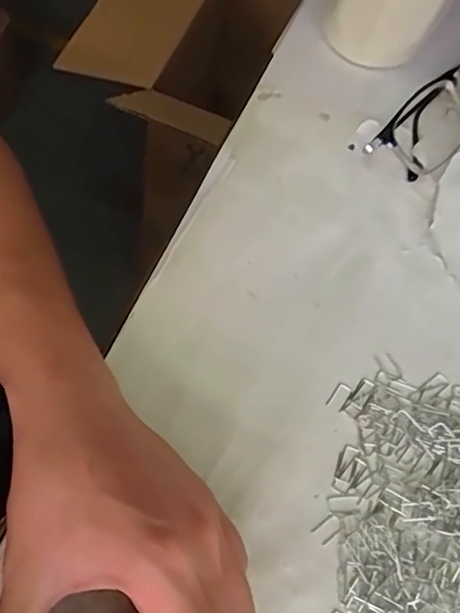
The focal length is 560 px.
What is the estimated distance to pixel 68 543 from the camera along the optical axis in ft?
0.62

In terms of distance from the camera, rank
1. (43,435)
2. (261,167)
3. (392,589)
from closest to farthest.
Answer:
(43,435), (392,589), (261,167)

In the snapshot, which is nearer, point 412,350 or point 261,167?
point 412,350

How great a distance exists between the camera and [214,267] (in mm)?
326

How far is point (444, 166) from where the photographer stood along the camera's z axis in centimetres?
37.3

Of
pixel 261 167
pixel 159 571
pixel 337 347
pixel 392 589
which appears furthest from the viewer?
pixel 261 167

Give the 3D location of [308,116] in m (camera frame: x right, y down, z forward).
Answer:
(0.044, -0.112, 0.380)

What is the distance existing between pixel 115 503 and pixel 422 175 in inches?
10.69

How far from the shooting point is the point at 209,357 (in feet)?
0.98

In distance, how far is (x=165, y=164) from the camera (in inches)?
33.90

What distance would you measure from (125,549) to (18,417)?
7.8cm

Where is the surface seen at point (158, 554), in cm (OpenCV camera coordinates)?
(-2.5, 8.7, 18.3)

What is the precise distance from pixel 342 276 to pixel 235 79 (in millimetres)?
652

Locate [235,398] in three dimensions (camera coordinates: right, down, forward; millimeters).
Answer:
(2, 49, 289)

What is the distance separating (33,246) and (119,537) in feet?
0.56

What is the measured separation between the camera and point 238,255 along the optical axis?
0.33m

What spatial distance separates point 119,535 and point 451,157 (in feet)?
1.00

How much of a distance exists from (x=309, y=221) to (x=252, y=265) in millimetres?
48

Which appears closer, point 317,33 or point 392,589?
point 392,589

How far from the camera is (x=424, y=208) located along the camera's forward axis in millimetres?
362

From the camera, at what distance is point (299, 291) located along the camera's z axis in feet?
1.06

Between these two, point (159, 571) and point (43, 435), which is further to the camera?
point (43, 435)

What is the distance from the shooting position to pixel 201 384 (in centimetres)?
28.9
